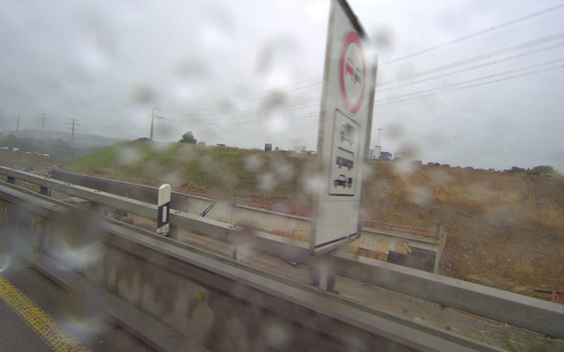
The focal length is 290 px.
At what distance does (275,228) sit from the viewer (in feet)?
146

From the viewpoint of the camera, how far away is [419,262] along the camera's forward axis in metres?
32.4

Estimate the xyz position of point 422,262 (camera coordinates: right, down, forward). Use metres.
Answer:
(15.48, 8.46, 32.30)

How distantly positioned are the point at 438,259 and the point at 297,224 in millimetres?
18446

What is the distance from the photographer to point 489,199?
152ft

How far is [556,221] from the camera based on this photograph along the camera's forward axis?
40007 millimetres

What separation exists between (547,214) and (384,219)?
24340 mm

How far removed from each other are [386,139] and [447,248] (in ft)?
143

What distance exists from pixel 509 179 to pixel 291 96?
59.2 meters

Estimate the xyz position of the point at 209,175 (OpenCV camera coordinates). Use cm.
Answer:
(-1714, -192, 6700)

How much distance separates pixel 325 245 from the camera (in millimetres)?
39099

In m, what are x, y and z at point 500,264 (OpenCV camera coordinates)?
(27.98, 9.96, 37.27)

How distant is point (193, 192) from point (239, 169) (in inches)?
466

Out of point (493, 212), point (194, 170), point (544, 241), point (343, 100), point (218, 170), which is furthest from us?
point (194, 170)

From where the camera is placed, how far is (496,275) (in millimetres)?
35941

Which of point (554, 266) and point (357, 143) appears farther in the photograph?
point (554, 266)

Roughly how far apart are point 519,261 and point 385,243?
18021 mm

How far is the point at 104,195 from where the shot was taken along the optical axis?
14.6 ft

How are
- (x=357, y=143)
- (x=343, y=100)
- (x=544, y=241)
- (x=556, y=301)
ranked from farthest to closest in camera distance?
(x=544, y=241)
(x=556, y=301)
(x=357, y=143)
(x=343, y=100)

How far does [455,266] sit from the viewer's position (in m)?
37.0

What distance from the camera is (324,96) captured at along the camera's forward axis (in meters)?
2.43

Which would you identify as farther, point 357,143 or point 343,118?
point 357,143

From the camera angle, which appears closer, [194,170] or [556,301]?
[556,301]
